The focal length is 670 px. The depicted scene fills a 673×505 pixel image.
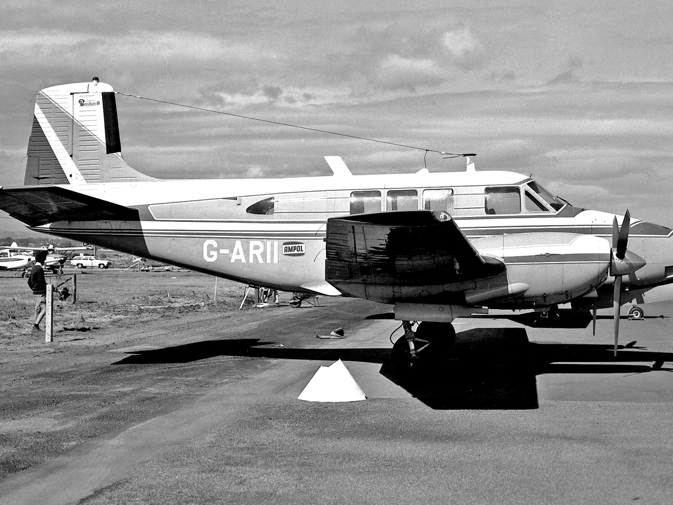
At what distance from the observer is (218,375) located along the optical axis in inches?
448

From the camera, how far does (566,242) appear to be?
34.4 feet

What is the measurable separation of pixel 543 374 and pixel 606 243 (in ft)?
8.00

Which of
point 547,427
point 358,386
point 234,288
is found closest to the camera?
point 547,427

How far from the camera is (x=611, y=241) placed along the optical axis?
1134 cm

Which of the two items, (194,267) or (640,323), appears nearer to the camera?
(194,267)

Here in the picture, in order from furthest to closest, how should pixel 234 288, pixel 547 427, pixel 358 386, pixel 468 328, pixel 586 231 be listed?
1. pixel 234 288
2. pixel 468 328
3. pixel 586 231
4. pixel 358 386
5. pixel 547 427

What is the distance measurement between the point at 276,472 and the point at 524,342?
34.2 feet

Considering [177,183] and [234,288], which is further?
[234,288]

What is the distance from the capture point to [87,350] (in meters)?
14.5

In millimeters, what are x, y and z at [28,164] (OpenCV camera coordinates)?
(-6397, -1841, 14115)

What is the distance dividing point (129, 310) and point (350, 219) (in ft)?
62.0

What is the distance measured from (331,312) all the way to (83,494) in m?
18.5

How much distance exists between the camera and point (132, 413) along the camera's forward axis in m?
8.65

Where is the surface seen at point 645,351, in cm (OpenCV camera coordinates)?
(628, 202, 1336)

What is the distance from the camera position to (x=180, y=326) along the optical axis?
19.5m

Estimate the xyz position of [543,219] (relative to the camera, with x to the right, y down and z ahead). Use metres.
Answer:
(3.70, -0.58, 11.80)

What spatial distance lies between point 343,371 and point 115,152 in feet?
24.7

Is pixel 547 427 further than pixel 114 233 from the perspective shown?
No

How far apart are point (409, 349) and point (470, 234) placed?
2.35 meters

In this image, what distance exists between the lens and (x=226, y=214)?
12.9 meters

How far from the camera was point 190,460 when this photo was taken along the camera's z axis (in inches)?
260

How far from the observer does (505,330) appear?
17576 millimetres
